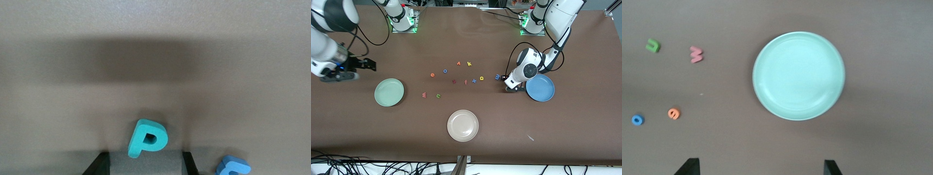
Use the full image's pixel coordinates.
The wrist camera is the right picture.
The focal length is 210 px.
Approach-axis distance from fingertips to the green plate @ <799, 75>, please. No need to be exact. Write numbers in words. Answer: thirty-two centimetres
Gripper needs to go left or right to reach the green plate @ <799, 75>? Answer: right
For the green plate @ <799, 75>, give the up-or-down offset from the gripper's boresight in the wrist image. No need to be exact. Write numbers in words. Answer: five centimetres up
